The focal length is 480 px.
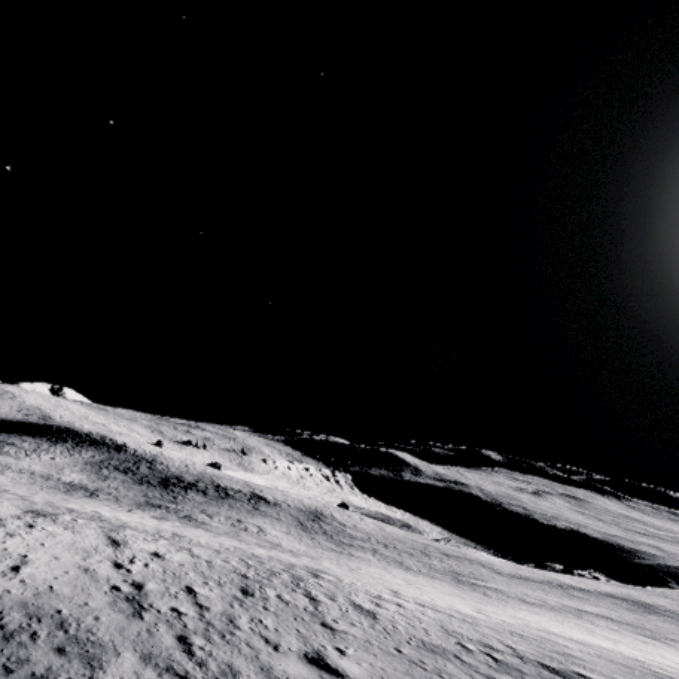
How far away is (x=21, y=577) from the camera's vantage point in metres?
13.4

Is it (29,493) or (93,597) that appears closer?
(93,597)

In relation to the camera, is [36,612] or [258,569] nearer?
[36,612]

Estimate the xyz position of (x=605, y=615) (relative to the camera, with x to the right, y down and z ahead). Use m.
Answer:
(22.14, 23.28, 36.87)

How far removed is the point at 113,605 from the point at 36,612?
1966mm

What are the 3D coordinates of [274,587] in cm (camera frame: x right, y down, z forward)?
(-256, 997, 1784)

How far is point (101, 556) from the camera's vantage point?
16778mm

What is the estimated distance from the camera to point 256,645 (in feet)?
39.8

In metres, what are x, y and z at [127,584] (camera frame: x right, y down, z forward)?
(-6.81, 8.00, 14.55)

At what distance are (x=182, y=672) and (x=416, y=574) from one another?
3394 cm

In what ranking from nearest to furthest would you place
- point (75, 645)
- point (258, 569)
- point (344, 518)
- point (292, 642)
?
point (75, 645), point (292, 642), point (258, 569), point (344, 518)

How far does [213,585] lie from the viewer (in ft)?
53.1

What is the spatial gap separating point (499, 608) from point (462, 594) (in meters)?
3.65

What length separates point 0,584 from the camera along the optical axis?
494 inches

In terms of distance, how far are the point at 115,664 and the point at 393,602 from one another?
13.7 metres

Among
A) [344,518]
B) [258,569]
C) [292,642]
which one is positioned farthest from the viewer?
[344,518]

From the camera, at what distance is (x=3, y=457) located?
5961 cm

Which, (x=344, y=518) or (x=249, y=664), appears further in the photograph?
(x=344, y=518)

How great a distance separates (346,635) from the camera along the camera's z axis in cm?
1423

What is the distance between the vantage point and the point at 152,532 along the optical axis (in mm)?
24604

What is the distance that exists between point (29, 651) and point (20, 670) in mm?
759

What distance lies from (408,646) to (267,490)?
62902 mm

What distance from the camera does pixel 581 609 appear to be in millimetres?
37366
